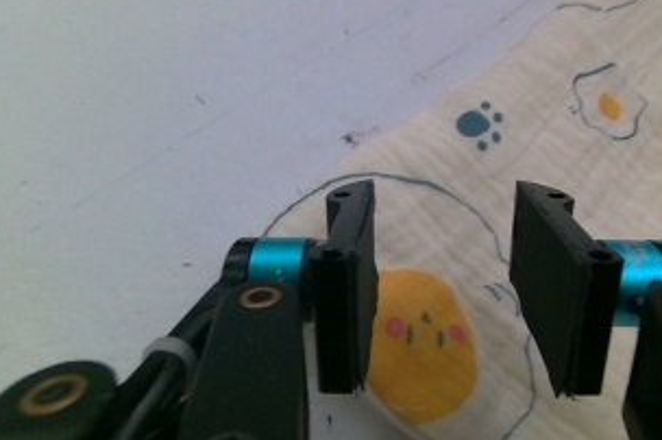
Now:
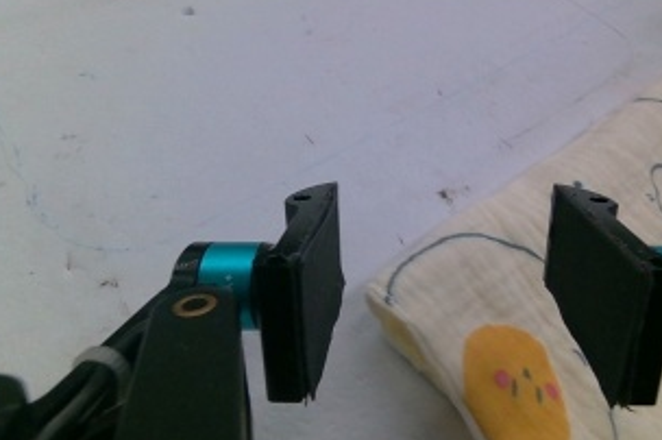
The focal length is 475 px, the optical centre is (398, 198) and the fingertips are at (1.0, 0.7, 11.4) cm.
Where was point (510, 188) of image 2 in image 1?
[414, 120]
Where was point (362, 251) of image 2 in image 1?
[257, 209]
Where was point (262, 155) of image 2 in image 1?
[146, 123]
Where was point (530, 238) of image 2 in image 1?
[432, 170]
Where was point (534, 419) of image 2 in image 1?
[433, 366]
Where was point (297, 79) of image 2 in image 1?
[186, 38]
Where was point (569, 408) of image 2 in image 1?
[479, 349]
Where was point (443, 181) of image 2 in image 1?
[348, 125]
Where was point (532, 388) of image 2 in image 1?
[432, 333]
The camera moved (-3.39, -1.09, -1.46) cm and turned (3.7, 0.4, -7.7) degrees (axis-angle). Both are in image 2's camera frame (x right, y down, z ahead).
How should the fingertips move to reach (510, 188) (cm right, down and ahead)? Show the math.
Same point in image 1: (414, 120)
Lens distortion: small
Corrected for the turn = (414, 120) rotated by (-3.7, -0.4, 7.7) degrees = (419, 154)
Parallax in x = 419 - 510 = -91 px
Pixels from centre = 419 - 398 = 21 px
Depth = (focal length * move right - pixels from centre * move ahead) / parallax = (475 * (-3.39) - 21 * (-1.46)) / (-91) = (-1610.25 - (-30.66)) / (-91) = -1579.59 / (-91) = 17.4 cm
Right of the camera = (x - centre x) * depth / focal length = (510 - 398) * 17.4 / 475 = 4.1 cm
Down from the camera = (y - centre y) * depth / focal length = (188 - 198) * 17.4 / 475 = -0.4 cm
From the fingertips = (right, down, depth) - fingertips = (4.1, -0.4, 17.4) - (1.0, 0.7, 11.4) = (3.1, -1.1, 6.0) cm
Is that point where the fingertips would close? no
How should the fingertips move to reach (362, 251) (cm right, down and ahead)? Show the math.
Same point in image 1: (257, 209)
Lens distortion: small
Corrected for the turn = (257, 209) rotated by (-3.7, -0.4, 7.7) degrees = (251, 220)
Parallax in x = 251 - 362 = -111 px
Pixels from centre = 251 - 398 = -147 px
Depth = (focal length * move right - pixels from centre * move ahead) / parallax = (475 * (-3.39) - (-147) * (-1.46)) / (-111) = (-1610.25 - 214.62) / (-111) = -1824.87 / (-111) = 16.4 cm
Right of the camera = (x - centre x) * depth / focal length = (362 - 398) * 16.4 / 475 = -1.2 cm
Down from the camera = (y - centre y) * depth / focal length = (251 - 198) * 16.4 / 475 = 1.8 cm
From the fingertips = (right, down, depth) - fingertips = (-1.2, 1.8, 16.4) - (1.0, 0.7, 11.4) = (-2.2, 1.1, 5.0) cm
Is that point where the fingertips would close? no
